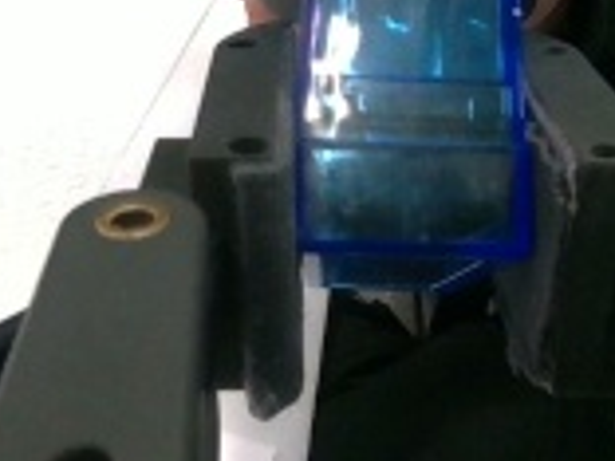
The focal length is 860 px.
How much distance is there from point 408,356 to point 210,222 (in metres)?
0.318

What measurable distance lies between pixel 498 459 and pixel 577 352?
25.7cm

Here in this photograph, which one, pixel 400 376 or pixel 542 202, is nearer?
pixel 542 202

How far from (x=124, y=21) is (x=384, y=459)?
30.9cm

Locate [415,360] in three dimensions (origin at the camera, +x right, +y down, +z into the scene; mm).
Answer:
(49, 58, 391)

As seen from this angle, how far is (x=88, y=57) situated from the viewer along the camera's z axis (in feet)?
1.517

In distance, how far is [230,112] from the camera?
0.308 ft

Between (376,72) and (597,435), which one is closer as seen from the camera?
(376,72)

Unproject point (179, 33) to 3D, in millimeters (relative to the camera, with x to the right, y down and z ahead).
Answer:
(-78, -121, 522)

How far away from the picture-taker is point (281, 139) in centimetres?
8.8

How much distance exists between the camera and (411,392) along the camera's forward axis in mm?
370

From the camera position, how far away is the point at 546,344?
0.316 ft

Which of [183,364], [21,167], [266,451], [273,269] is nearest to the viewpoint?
[183,364]

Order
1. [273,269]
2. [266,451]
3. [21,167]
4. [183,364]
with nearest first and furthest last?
[183,364], [273,269], [266,451], [21,167]

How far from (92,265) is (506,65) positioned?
0.055m

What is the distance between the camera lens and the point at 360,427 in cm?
34.8

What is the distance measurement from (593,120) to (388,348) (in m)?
0.374

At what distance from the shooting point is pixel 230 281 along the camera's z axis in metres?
0.088

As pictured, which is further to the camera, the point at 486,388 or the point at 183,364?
the point at 486,388

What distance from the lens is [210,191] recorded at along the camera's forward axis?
85mm

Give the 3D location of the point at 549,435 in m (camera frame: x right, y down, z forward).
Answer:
(0.103, 0.086, 0.364)

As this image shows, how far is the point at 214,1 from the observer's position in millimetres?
575

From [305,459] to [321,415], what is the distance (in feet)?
0.165
